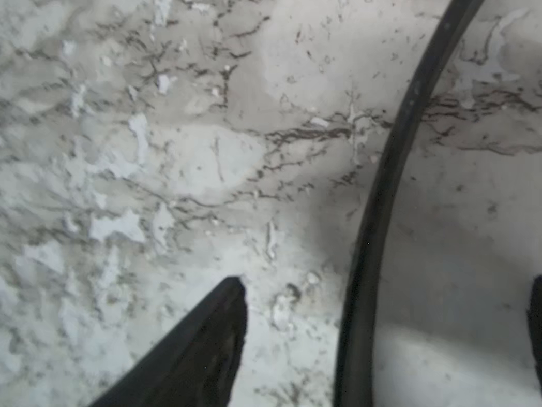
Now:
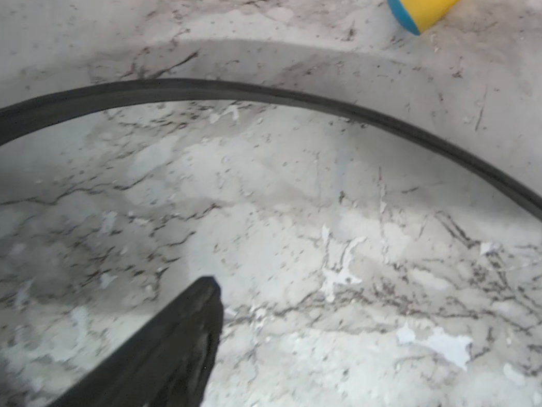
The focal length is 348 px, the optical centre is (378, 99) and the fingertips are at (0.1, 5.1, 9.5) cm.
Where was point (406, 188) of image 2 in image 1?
out of view
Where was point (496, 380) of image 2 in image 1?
out of view
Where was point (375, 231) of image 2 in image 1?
out of view
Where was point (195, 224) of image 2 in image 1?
[270, 6]
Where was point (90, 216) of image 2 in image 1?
[142, 4]
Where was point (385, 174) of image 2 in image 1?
out of view
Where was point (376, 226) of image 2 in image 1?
out of view
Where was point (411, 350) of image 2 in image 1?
out of view
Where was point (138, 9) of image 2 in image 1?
out of view
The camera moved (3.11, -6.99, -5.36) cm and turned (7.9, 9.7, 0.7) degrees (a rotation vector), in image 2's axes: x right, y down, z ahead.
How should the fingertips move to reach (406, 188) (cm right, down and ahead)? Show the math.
In image 1: out of view, so can't triangulate
Estimated depth ~ 16.4 cm
Right of the camera ~ 1.3 cm
Down from the camera ~ 3.9 cm
From the fingertips = (right, down, depth) - fingertips = (1.3, 3.9, 16.4) - (0.1, 5.1, 9.5) = (1.2, -1.2, 6.9) cm
Is that point where the fingertips would close? no
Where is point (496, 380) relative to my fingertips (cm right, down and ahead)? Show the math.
In image 1: out of view, so can't triangulate
Estimated depth ~ 15.0 cm
Right of the camera ~ 5.1 cm
Down from the camera ~ 11.3 cm
From the fingertips = (right, down, depth) - fingertips = (5.1, 11.3, 15.0) - (0.1, 5.1, 9.5) = (5.0, 6.2, 5.5) cm
Is that point where the fingertips would close? no
